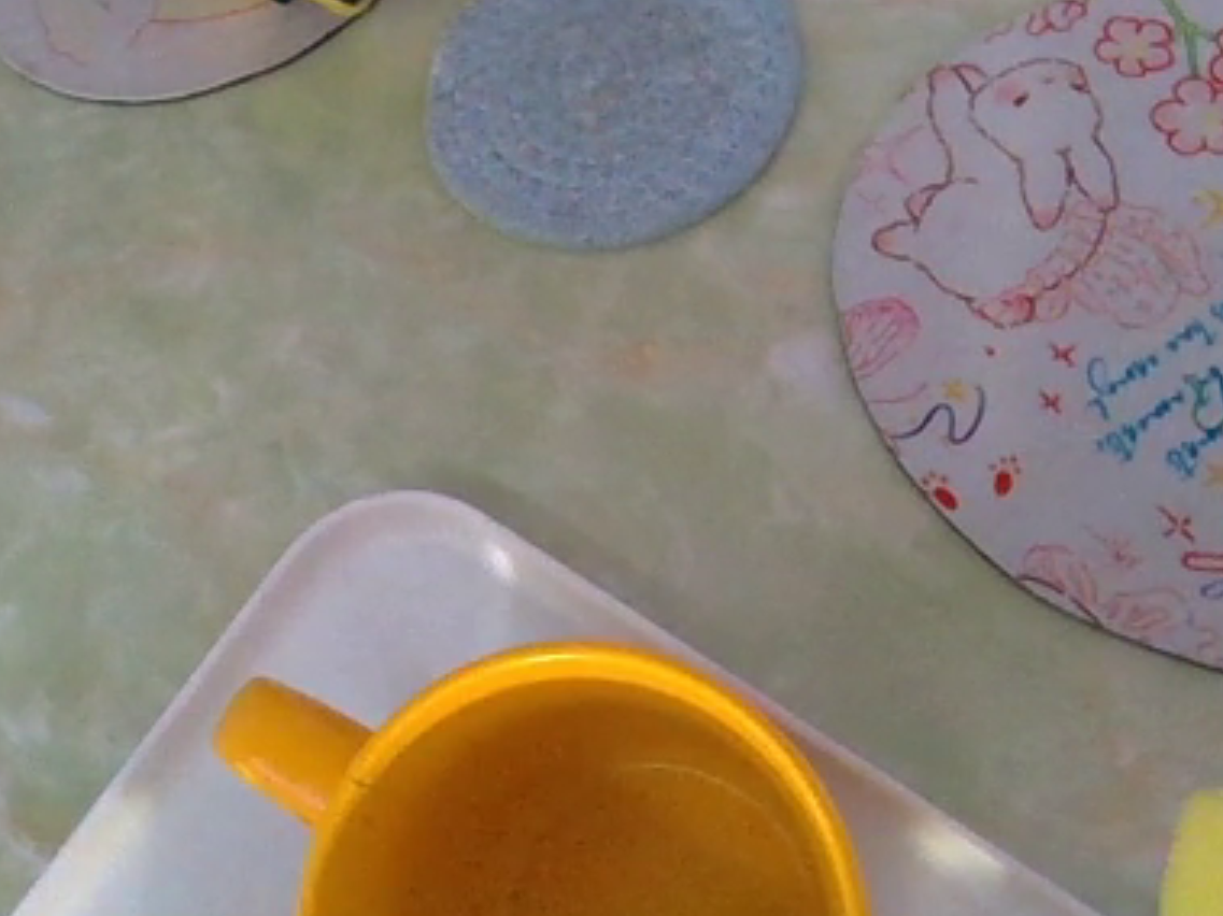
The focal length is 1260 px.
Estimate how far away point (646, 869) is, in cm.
25.8
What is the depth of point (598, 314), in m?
0.324
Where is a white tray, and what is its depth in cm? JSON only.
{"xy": [140, 859], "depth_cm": 28.7}
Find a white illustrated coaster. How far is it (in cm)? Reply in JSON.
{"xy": [1205, 324], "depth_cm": 28.7}
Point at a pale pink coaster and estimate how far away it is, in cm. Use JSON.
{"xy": [75, 20], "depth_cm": 41.1}
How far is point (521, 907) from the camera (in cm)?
25.9
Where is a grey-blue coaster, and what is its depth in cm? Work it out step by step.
Location: (614, 82)
Opposite edges: (430, 87), (801, 87)
Size in pixels = 801 - 430 = 371 px
Real size ≈ 10.5 cm
Distance = focal length · real size / size in pixels = 1260 · 10.5 / 371 = 35.7 cm
